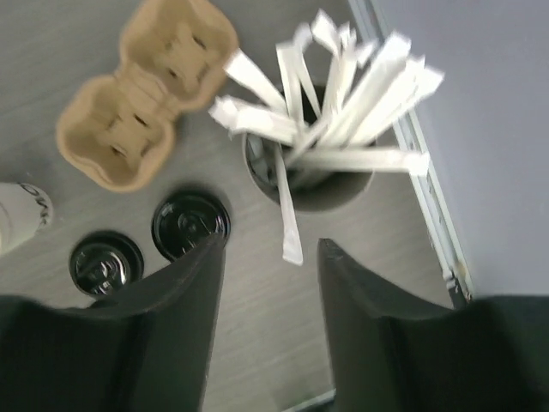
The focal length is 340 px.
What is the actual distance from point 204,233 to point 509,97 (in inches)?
13.22

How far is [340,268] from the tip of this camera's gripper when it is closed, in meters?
0.05

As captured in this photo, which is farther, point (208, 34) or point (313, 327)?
point (313, 327)

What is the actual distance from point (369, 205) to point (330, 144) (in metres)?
0.17

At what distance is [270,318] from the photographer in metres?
0.45

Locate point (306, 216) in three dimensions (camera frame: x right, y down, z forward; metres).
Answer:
(0.039, 0.014, 0.427)

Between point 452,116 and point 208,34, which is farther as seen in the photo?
point 452,116

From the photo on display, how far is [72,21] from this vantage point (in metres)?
0.37

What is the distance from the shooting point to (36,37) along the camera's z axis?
0.37 meters

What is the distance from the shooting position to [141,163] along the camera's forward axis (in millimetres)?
348

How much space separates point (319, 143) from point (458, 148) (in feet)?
0.71

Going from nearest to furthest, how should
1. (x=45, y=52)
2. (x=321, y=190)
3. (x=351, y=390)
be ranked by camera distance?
(x=351, y=390)
(x=321, y=190)
(x=45, y=52)

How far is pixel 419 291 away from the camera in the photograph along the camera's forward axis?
1.496 feet

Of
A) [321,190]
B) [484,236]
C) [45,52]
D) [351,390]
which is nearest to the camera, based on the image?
[351,390]

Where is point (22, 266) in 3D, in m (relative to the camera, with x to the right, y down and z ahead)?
(-0.316, 0.076, 0.415)

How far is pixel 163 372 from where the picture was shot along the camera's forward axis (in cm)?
7.2

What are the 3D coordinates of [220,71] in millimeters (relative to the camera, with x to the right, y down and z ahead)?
(-55, -135, 337)

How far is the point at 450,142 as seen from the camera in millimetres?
412

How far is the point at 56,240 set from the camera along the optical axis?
412 millimetres

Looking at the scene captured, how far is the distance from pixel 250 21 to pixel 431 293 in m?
0.42

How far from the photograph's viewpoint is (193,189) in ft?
1.35

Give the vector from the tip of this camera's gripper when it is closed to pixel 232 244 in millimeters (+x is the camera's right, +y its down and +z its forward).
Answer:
(-52, 31, 278)

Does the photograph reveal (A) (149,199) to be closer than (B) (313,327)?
Yes

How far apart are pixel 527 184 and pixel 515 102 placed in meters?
0.08

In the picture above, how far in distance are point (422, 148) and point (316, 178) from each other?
199 mm

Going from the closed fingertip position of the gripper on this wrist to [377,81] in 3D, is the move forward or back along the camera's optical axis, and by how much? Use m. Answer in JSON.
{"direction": "forward", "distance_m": 0.059}

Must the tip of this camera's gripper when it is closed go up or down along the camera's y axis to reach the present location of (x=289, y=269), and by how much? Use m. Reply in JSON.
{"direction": "down", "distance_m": 0.066}
